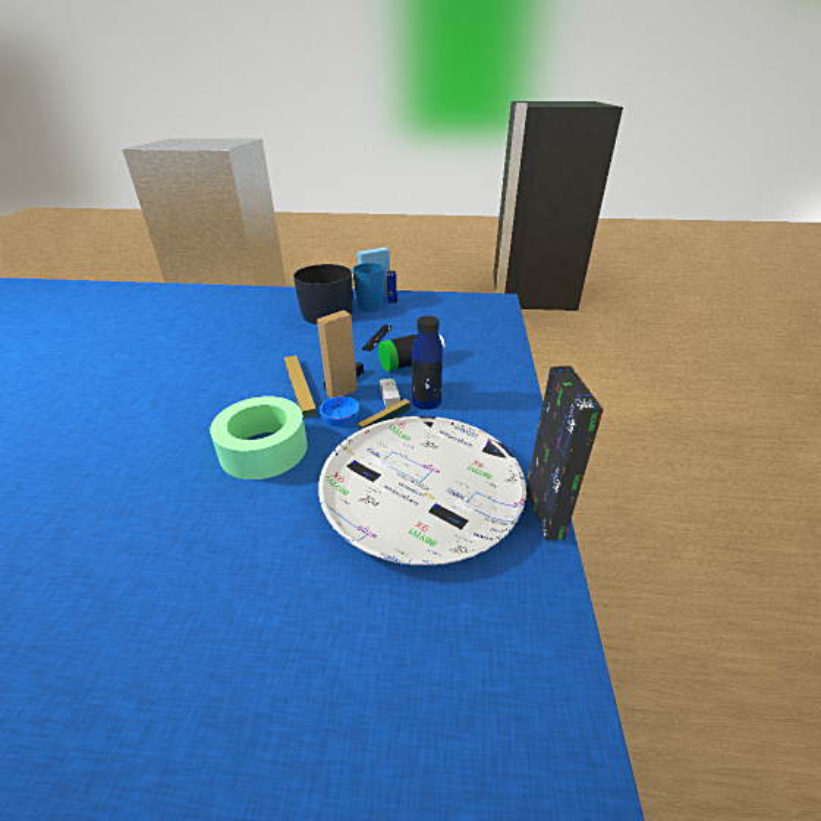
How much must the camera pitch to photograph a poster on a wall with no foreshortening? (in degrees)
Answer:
about 36°
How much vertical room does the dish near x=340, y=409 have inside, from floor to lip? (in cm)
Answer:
about 1.2 cm
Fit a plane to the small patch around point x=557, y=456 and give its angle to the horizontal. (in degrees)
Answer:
about 90°
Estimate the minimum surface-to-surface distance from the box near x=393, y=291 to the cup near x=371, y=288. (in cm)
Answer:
about 1.5 cm
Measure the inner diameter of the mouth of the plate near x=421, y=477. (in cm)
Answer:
about 23.6 cm
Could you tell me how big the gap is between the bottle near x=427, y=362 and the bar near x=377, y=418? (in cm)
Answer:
about 1.1 cm
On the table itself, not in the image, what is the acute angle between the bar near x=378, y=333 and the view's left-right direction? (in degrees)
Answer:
about 70°
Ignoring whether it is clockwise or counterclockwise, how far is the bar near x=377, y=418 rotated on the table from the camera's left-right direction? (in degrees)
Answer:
about 43°
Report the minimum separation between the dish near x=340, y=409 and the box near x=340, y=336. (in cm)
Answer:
about 1.5 cm
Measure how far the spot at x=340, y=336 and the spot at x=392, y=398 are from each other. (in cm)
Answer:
about 11.8 cm
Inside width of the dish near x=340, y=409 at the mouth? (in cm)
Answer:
about 5.3 cm
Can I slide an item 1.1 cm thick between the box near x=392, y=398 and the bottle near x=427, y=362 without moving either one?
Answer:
yes
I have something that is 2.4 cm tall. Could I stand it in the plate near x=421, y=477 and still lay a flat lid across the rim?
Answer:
no
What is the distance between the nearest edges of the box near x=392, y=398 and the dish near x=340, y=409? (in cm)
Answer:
about 4.1 cm
